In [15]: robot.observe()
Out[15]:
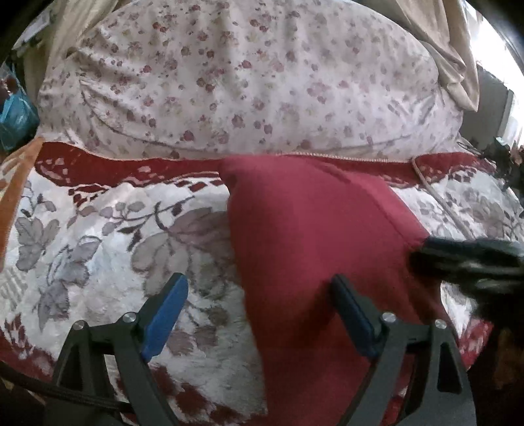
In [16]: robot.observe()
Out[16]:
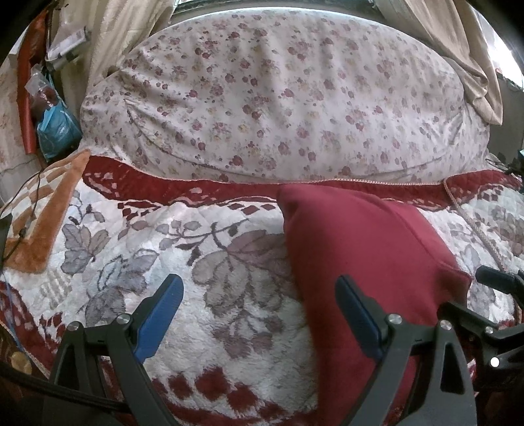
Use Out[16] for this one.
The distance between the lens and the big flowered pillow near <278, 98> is 42.5 centimetres.
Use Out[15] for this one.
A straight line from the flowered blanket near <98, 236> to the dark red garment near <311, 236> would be 25.9 centimetres long.
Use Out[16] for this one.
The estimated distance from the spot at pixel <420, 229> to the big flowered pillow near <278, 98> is 41.6 centimetres.
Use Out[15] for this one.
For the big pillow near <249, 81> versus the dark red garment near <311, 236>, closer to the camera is the dark red garment.
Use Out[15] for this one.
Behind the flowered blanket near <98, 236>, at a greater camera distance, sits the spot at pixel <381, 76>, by 20.3 centimetres.
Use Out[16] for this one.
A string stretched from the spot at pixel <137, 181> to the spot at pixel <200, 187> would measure 18.2 centimetres.
